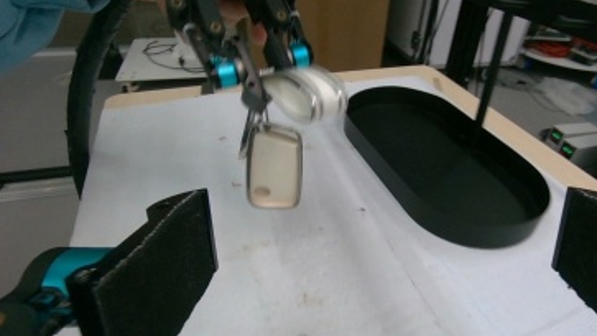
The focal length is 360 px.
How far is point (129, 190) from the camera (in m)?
0.364
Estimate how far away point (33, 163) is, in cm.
140.8
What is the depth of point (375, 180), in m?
0.403
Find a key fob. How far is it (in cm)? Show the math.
Position in the image: (273, 162)
Edge pixels: (274, 126), (274, 208)
Apparent span = 208 - 126 = 82 px
Actual span ~ 5.6 cm
Depth = focal length * actual span / apparent span = 360 * 5.6 / 82 = 24.6 cm
